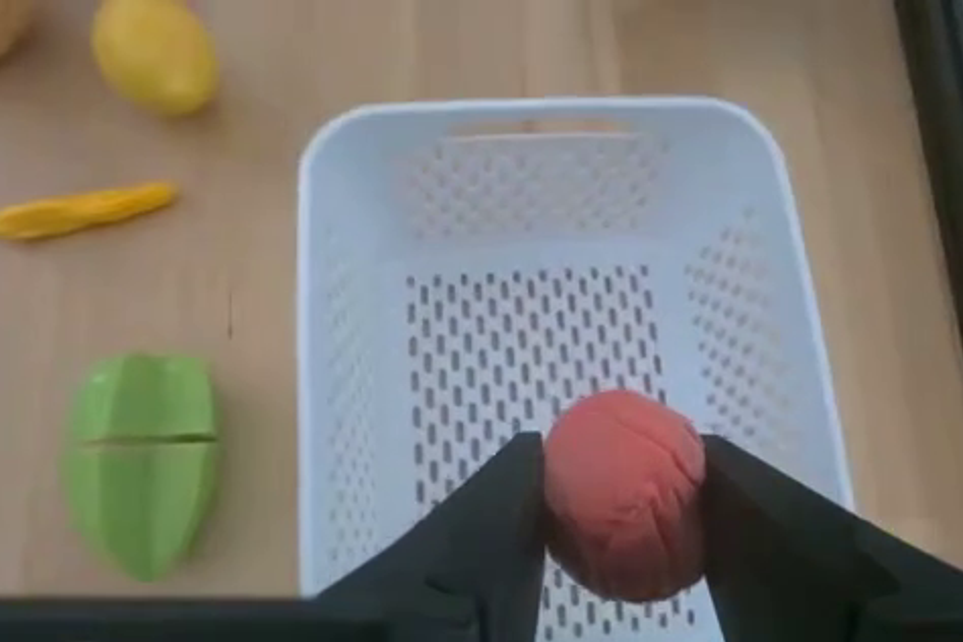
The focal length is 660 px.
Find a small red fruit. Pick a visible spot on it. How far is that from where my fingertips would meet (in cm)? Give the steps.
Where the fingertips would meet: at (605, 475), depth ≈ 10.9 cm
Small red fruit: at (624, 494), depth ≈ 9.9 cm
Ahead = object depth − fingertip depth = 9.9 − 10.9 = -1.0 cm
Right of the fingertips ≈ 0.2 cm
Down from the fingertips ≈ 0.1 cm
Distance = √(ahead² + right² + down²) = √((-1.0)² + 0.2² + 0.1²) = 1.0 cm
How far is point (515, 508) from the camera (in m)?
0.076
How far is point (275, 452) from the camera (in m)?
0.258
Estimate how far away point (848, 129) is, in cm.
32.2
